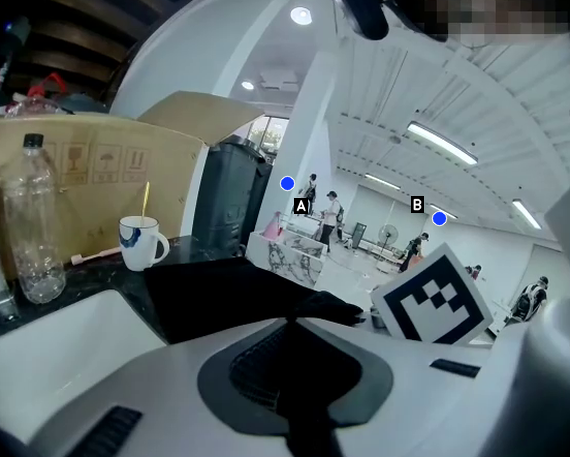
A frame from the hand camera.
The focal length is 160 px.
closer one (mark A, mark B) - mark A
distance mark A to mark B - 17.6 ft
